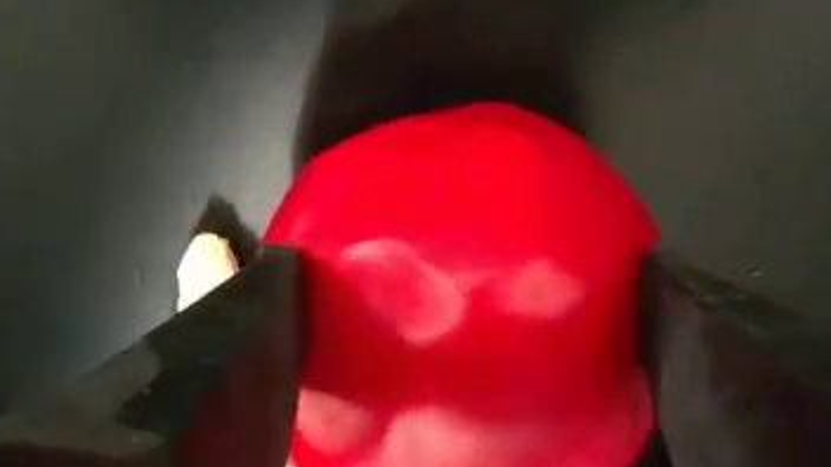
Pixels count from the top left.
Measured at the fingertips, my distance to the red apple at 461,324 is 1.2 centimeters.
